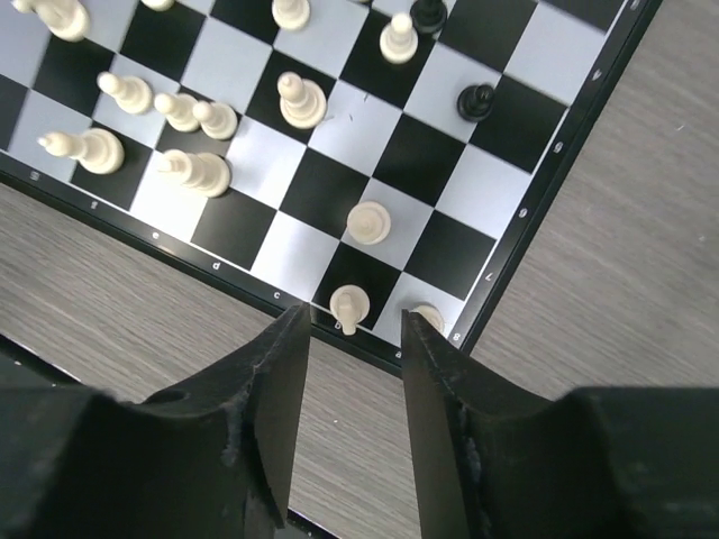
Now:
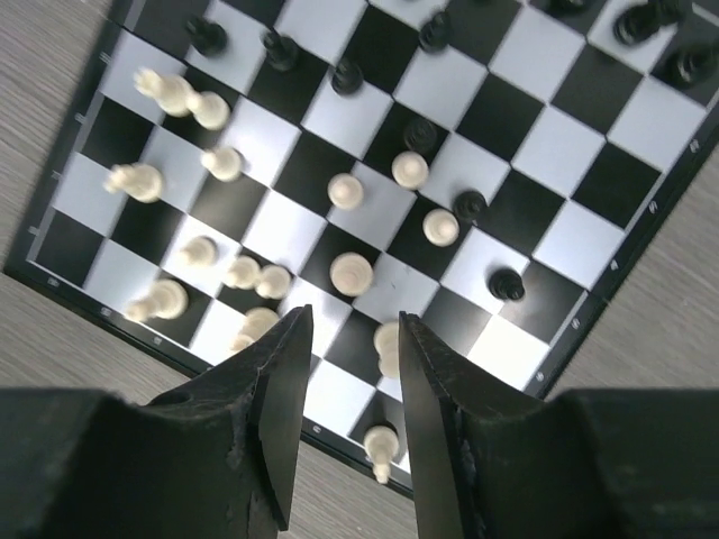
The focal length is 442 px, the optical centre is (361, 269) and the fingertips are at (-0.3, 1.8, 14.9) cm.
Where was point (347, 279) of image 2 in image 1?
[298, 109]
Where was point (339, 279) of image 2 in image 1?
[290, 109]
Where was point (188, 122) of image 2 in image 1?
out of view
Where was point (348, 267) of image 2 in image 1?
[299, 96]
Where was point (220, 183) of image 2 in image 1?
[154, 14]
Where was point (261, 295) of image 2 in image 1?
[204, 137]
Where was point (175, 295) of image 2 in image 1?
[108, 145]
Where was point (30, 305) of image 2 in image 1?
out of view
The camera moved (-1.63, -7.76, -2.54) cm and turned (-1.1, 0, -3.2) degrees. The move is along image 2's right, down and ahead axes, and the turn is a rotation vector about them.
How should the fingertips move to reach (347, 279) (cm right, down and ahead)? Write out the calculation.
Same point in image 1: (298, 109)
Lens distortion: small
Corrected for the turn = (298, 109) rotated by (1.1, 0, 3.2) degrees = (307, 96)
Disparity in y = 96 − 279 = -183 px
Pixels from centre = 96 − 269 = -173 px
Depth = (focal length × move down − pixels from centre × move ahead) / disparity = (442 × (-7.76) − (-173) × (-2.54)) / (-183) = (-3429.92 − 439.42) / (-183) = -3869.34 / (-183) = 21.1 cm
Right of the camera = (x − centre x) × depth / focal length = (347 − 361) × 21.1 / 442 = -0.7 cm
Down from the camera = (y − centre y) × depth / focal length = (279 − 269) × 21.1 / 442 = 0.5 cm
Offset = (right, down, depth) − fingertips = (-0.7, 0.5, 21.1) − (-0.3, 1.8, 14.9) = (-0.4, -1.3, 6.2) cm
If I closed now, would that point be between the fingertips? no
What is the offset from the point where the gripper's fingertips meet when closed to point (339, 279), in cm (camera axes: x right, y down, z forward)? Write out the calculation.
Same point in image 1: (290, 109)
Lens distortion: small
Corrected for the turn = (290, 109) rotated by (1.1, 0, 3.2) degrees = (299, 96)
Disparity in y = 96 − 279 = -183 px
Pixels from centre = 96 − 269 = -173 px
Depth = (focal length × move down − pixels from centre × move ahead) / disparity = (442 × (-7.76) − (-173) × (-2.54)) / (-183) = (-3429.92 − 439.42) / (-183) = -3869.34 / (-183) = 21.1 cm
Right of the camera = (x − centre x) × depth / focal length = (339 − 361) × 21.1 / 442 = -1.1 cm
Down from the camera = (y − centre y) × depth / focal length = (279 − 269) × 21.1 / 442 = 0.5 cm
Offset = (right, down, depth) − fingertips = (-1.1, 0.5, 21.1) − (-0.3, 1.8, 14.9) = (-0.8, -1.3, 6.2) cm
If I closed now, would that point be between the fingertips? no
